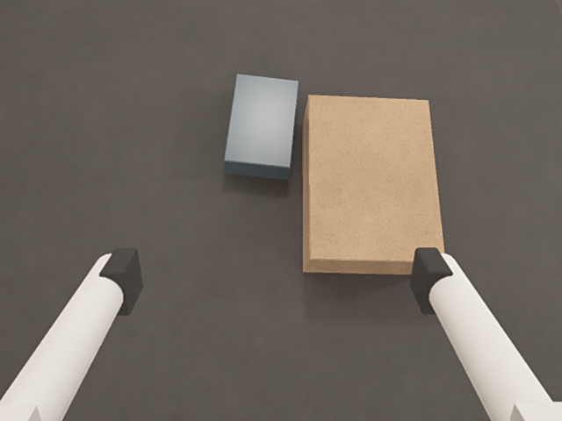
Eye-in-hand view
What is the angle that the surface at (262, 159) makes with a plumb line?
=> 89°
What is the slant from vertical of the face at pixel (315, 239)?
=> 89°
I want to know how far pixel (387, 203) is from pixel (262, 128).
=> 11 centimeters
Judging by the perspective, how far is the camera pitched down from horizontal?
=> 71°
